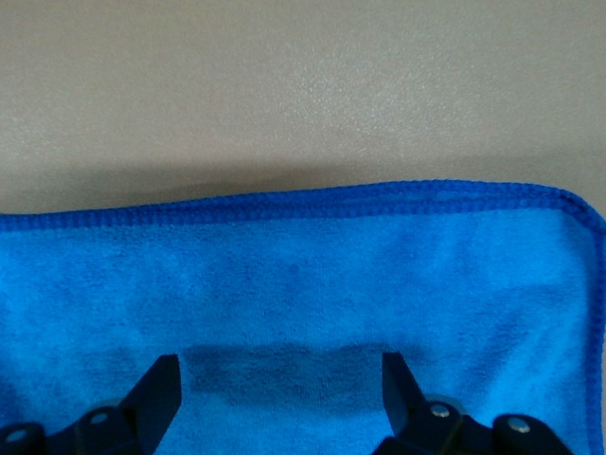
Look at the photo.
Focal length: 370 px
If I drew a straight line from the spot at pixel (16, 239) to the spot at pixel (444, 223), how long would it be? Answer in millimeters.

169 millimetres

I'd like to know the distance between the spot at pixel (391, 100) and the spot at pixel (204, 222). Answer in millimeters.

84 millimetres

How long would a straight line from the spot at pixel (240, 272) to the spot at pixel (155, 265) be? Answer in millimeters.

34 millimetres

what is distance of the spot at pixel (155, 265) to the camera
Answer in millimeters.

146 millimetres

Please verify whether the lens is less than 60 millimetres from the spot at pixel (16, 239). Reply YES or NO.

NO

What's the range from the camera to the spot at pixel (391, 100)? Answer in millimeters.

134 millimetres

